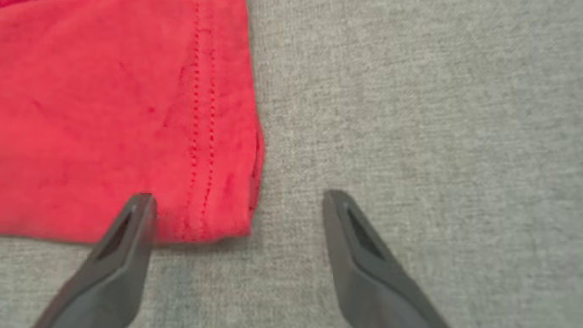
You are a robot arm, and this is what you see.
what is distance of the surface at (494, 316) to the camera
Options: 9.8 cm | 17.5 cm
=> 9.8 cm
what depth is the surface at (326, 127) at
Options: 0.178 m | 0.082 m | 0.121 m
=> 0.121 m
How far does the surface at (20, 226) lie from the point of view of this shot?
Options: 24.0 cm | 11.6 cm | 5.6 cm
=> 11.6 cm
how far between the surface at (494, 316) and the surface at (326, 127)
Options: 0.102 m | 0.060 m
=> 0.060 m
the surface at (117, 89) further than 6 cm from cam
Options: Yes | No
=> Yes
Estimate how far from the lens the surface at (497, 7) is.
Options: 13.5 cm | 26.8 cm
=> 13.5 cm
